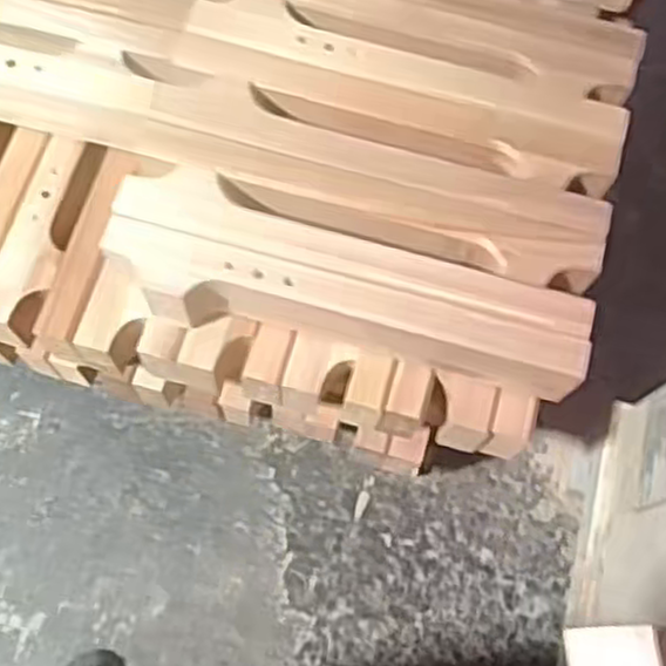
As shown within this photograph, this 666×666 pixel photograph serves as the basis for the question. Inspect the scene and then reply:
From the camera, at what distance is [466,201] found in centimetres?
93.1

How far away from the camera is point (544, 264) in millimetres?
915

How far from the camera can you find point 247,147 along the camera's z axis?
93.1 centimetres

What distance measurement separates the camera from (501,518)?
1336 mm

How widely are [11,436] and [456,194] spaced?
82.4 cm

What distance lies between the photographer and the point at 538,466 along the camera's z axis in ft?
4.48

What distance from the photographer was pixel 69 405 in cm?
134.9

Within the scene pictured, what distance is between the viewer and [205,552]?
1.29m

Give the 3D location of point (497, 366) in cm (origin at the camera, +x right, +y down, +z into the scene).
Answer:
(17.1, 3.6, 89.2)

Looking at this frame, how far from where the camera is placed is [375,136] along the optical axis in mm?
953

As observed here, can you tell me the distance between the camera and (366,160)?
0.94m

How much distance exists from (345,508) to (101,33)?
2.495 feet

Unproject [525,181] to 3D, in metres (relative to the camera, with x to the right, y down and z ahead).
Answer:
(0.211, -0.166, 0.944)

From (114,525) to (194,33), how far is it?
742mm

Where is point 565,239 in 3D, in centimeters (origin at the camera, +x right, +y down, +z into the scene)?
(24.7, -9.9, 91.8)
